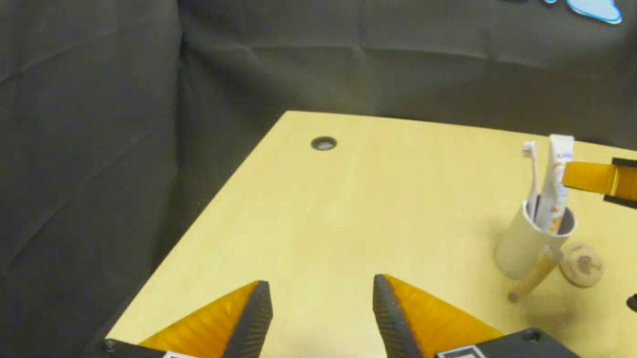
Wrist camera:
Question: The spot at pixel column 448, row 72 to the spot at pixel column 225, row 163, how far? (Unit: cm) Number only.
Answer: 86.9

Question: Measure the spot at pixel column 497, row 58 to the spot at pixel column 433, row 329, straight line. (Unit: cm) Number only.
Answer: 68.7

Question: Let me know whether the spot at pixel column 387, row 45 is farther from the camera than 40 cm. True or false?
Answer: True

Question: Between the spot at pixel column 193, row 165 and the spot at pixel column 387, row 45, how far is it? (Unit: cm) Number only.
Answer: 87.1

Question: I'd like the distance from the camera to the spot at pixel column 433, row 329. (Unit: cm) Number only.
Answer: 9.4

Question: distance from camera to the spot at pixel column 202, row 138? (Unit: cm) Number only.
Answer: 106.3

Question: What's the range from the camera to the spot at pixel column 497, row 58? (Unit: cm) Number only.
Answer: 53.3

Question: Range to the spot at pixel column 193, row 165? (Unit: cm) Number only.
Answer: 109.7

